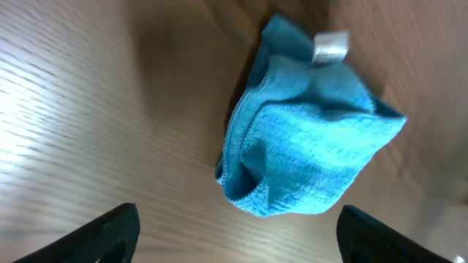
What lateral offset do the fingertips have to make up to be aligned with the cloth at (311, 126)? Something like 5.2 cm right.
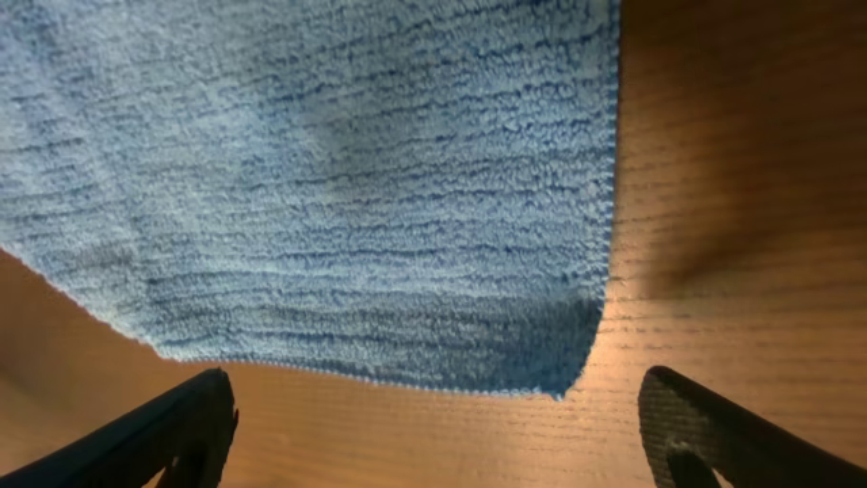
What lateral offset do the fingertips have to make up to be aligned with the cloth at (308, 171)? Something like 3.4 cm left.
